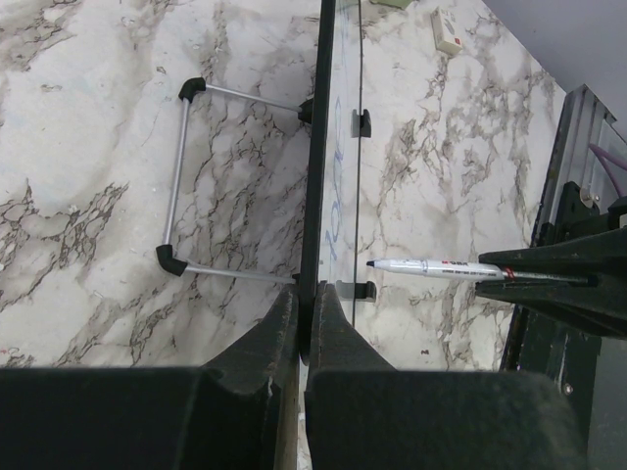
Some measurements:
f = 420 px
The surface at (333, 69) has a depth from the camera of 17 cm.
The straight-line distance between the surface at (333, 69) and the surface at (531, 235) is 44 cm.
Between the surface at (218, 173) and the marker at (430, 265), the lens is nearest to the marker at (430, 265).
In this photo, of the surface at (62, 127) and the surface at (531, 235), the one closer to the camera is the surface at (62, 127).
